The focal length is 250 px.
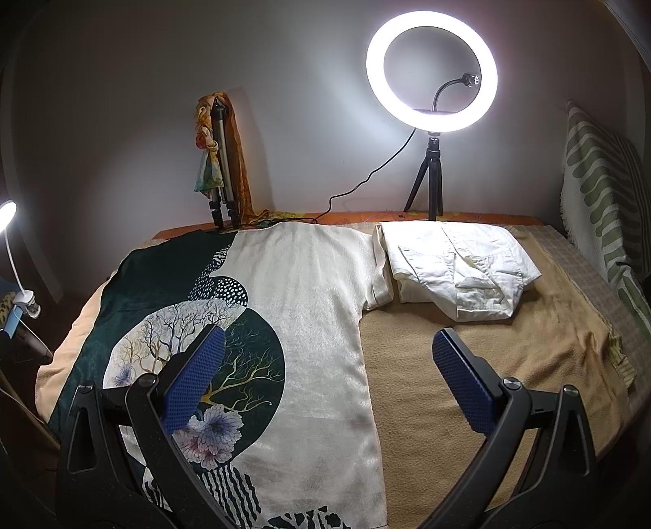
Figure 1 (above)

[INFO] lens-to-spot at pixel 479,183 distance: 60.8 cm
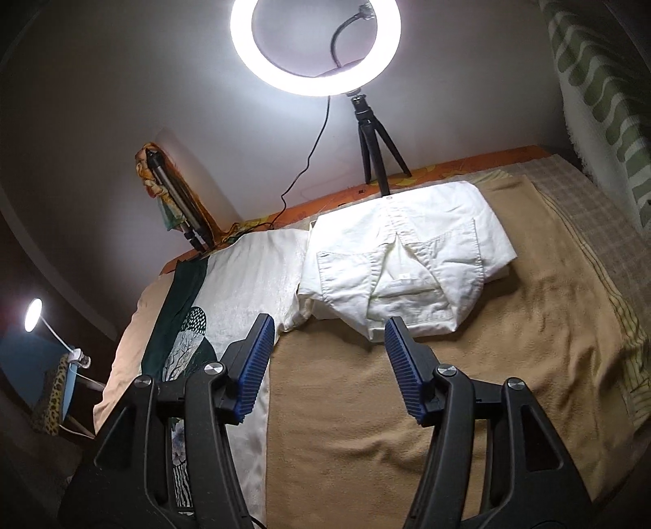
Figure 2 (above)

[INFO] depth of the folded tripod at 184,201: 55.7 cm
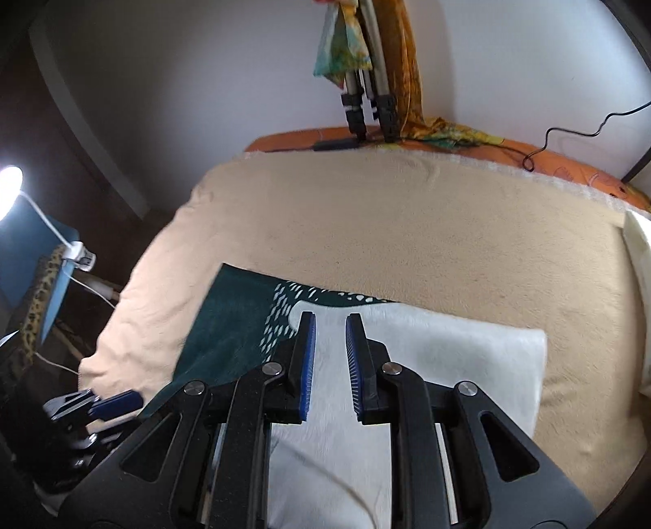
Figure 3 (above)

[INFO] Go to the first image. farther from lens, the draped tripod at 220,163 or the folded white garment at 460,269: the draped tripod
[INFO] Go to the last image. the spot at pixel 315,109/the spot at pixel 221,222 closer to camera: the spot at pixel 221,222
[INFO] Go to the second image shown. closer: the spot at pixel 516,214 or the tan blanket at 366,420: the tan blanket at 366,420
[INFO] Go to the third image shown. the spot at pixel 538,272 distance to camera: 15.0 cm
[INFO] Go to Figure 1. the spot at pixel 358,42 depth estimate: 40.1 cm
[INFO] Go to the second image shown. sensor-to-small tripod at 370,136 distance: 40.8 cm
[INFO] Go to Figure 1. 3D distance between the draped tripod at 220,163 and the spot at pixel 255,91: 18.9 cm
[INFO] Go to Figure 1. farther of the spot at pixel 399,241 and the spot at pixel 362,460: the spot at pixel 399,241
